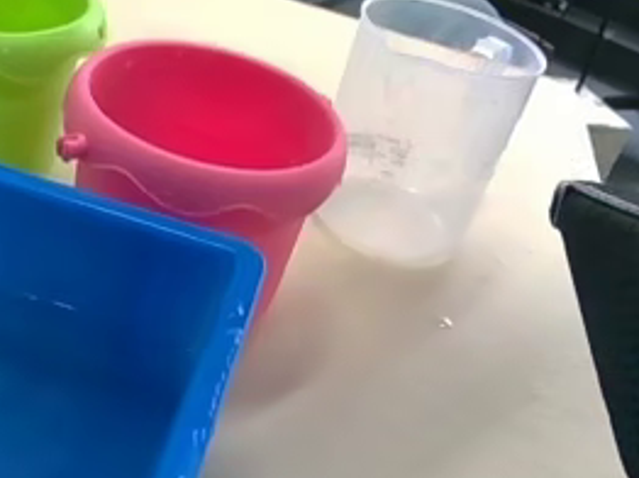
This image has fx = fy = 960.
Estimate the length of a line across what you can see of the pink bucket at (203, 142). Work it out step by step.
Real size ≈ 10.0 cm
Opposite edges: (86, 62), (307, 214)
Apparent size = √((307 − 86)² + (214 − 62)²) = 268 px
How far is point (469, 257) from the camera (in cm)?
47.1
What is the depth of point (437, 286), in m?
0.442
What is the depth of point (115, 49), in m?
0.375
